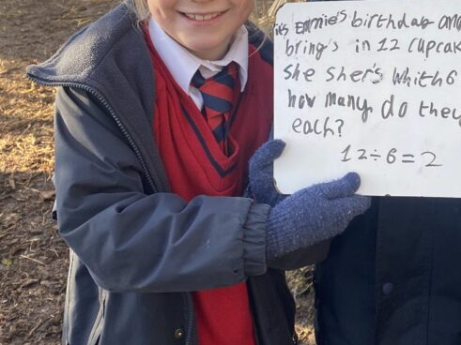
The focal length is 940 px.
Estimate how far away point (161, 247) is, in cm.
92.1
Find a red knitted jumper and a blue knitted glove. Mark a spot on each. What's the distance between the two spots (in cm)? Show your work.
Red knitted jumper: pixel (215, 179), depth ≈ 101.9 cm
Blue knitted glove: pixel (302, 205), depth ≈ 93.7 cm
Difference in the image plane ≈ 10.0 cm
Depth difference = 101.9 − 93.7 = 8.2 cm
Total distance = √(difference in the image plane² + depth difference²) = √(10.0² + 8.2²) = 12.9 cm
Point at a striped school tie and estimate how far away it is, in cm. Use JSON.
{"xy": [218, 99], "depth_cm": 104.3}
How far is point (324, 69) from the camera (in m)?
0.990
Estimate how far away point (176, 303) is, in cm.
100.1
